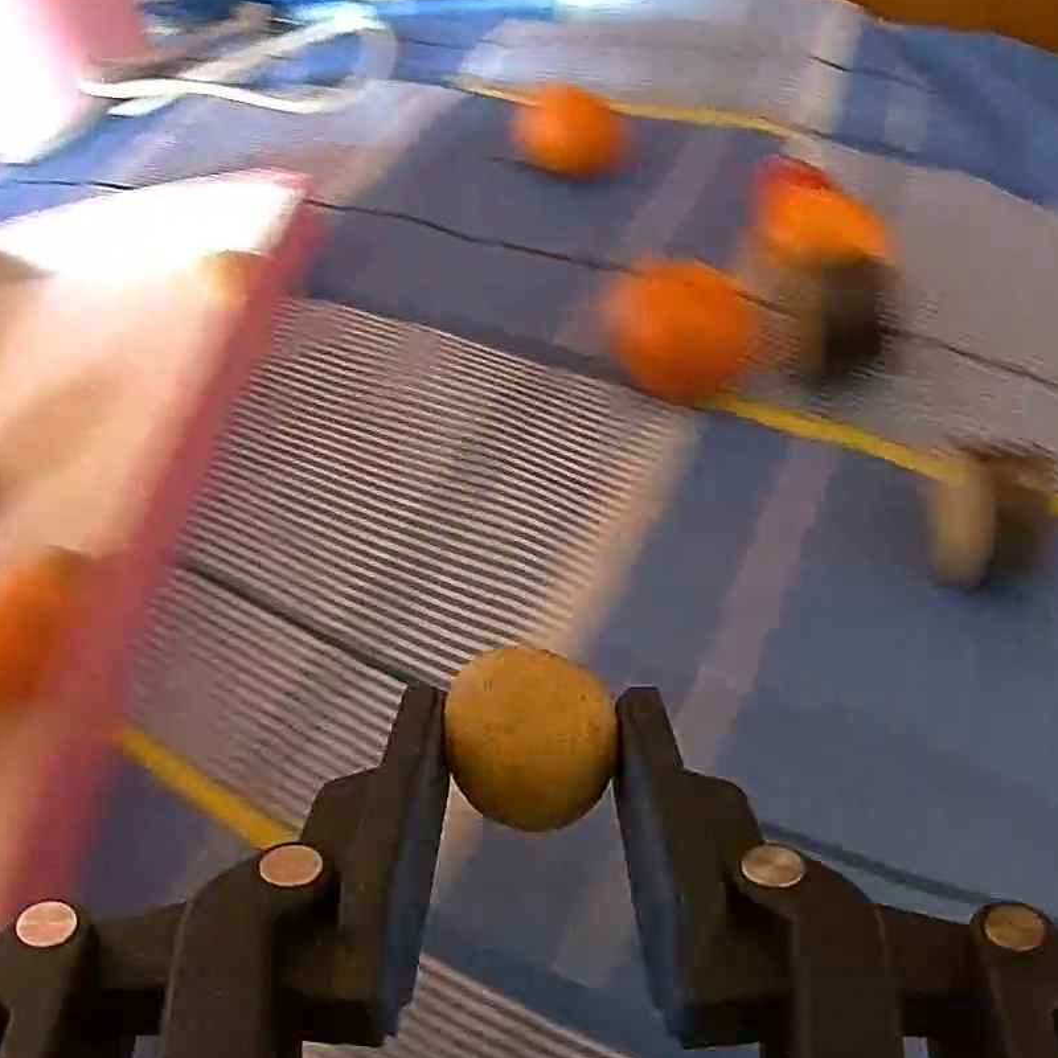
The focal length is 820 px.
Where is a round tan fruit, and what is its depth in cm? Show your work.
Position in the image: (530, 738)
Opposite edges: (446, 740), (615, 740)
Size in the image = 615 - 446 = 169 px
Physical size ≈ 2.2 cm
Depth = focal length · physical size / size in the image = 820 · 2.2 / 169 = 10.7 cm
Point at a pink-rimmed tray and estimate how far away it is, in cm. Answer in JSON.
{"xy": [191, 484], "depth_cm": 21.1}
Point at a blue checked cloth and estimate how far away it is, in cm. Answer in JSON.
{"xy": [1011, 735], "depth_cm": 14.8}
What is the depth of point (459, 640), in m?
0.185
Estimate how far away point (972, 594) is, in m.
0.172
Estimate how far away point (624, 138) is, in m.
0.297
